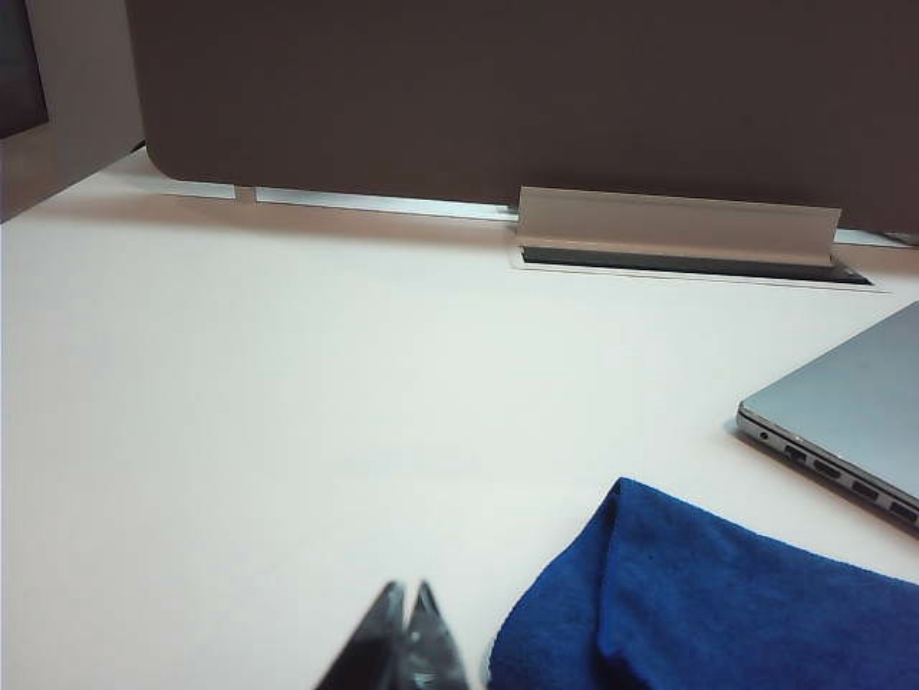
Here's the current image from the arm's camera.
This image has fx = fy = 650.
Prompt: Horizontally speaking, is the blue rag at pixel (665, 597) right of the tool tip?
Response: yes

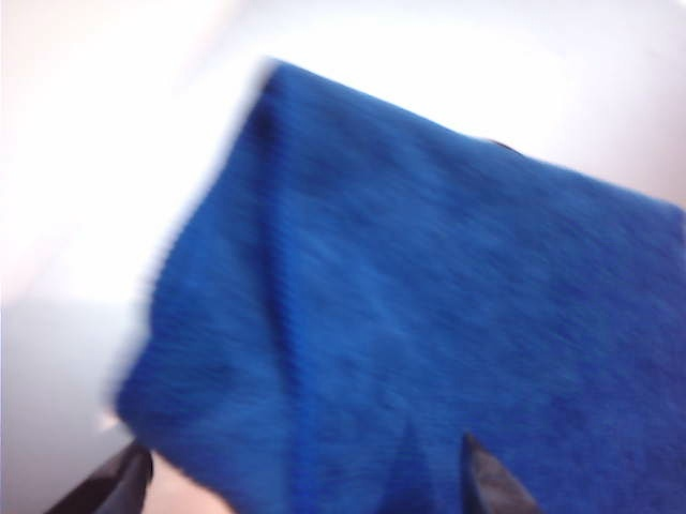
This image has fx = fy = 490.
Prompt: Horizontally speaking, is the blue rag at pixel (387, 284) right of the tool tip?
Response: yes

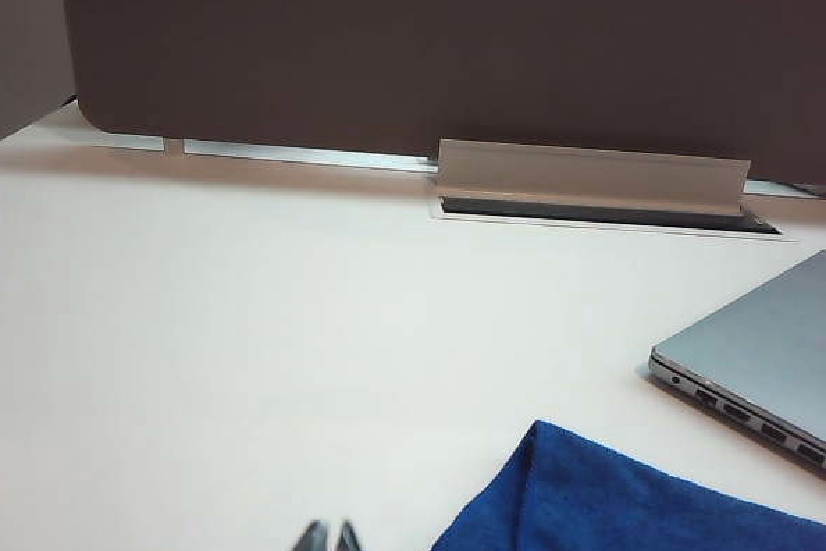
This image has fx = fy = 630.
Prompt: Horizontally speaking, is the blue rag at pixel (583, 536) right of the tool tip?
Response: yes

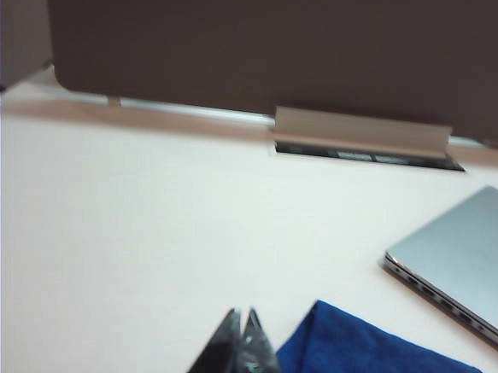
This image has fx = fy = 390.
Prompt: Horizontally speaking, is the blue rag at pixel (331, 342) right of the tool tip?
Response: yes

